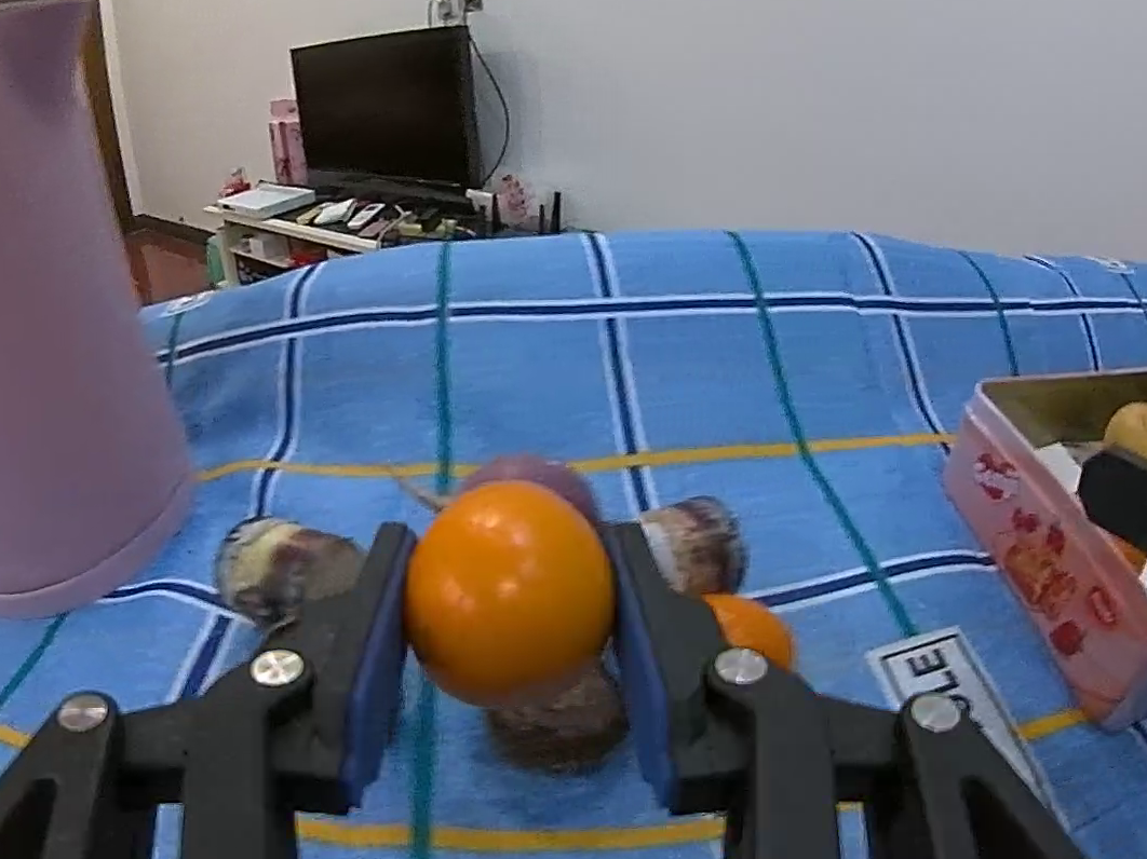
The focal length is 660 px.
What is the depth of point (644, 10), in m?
1.315
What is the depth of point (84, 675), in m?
0.176
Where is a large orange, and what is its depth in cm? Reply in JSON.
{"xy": [507, 600], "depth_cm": 9.4}
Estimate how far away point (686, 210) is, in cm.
147.1
